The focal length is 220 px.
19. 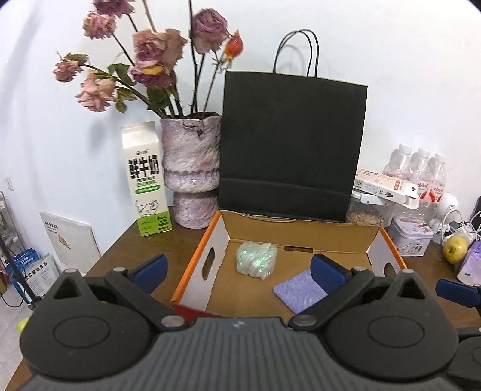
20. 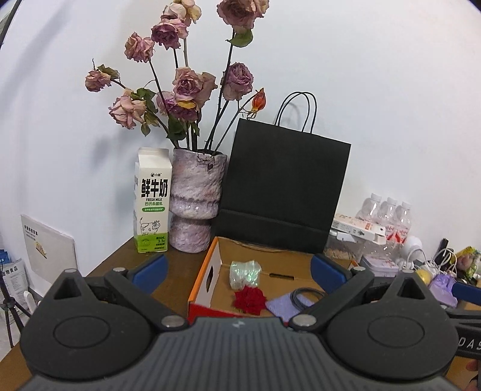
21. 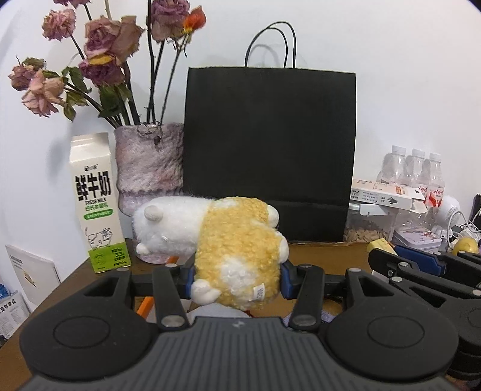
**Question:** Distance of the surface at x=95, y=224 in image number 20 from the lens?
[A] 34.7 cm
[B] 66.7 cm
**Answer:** B

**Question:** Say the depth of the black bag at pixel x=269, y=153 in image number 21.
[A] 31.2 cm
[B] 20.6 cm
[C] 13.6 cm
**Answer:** A

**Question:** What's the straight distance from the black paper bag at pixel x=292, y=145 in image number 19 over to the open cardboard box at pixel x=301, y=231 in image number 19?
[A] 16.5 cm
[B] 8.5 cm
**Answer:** A

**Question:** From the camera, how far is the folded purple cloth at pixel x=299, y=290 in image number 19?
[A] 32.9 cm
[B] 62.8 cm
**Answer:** A

